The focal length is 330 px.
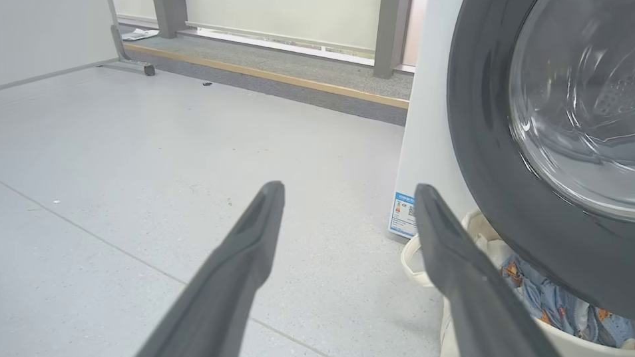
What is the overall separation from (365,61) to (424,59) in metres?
1.123

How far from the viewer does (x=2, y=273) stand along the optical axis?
28.96 inches

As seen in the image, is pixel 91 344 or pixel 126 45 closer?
pixel 91 344

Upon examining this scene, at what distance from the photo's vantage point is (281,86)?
5.288 ft

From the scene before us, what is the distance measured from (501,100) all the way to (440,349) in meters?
0.443

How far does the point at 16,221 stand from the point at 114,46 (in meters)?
1.145

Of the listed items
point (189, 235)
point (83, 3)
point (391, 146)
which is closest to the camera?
point (189, 235)

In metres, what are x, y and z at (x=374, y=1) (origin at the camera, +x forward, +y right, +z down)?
(1.431, 0.257, -0.812)

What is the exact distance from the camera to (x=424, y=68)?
0.548 meters

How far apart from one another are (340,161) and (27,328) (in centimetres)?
83.1

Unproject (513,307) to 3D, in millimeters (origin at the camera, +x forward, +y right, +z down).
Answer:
(62, 39, 26)

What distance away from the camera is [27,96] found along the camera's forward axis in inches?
62.20

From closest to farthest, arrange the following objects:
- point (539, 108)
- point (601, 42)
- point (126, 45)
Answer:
point (601, 42), point (539, 108), point (126, 45)

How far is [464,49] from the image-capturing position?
0.472m

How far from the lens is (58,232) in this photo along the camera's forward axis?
839 mm

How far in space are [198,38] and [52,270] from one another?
158.3cm

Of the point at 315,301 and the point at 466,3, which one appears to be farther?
the point at 315,301

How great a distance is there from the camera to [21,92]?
1.636m

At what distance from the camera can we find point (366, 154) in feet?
3.816

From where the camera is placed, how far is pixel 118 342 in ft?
2.013

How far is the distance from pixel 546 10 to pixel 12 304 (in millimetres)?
1061

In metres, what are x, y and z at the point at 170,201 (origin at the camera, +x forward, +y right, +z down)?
(0.940, -0.394, 0.060)

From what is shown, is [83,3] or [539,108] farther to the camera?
[83,3]
